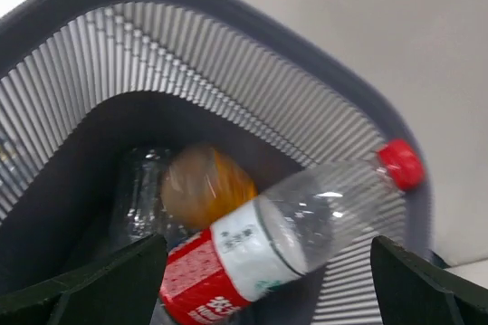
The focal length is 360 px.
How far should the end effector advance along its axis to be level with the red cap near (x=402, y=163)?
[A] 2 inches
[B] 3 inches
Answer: [B]
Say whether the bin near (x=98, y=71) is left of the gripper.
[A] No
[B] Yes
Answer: [B]
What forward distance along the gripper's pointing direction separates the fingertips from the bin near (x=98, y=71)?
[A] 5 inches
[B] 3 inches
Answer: [A]
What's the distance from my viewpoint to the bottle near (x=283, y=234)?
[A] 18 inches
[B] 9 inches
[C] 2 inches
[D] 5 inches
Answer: [B]
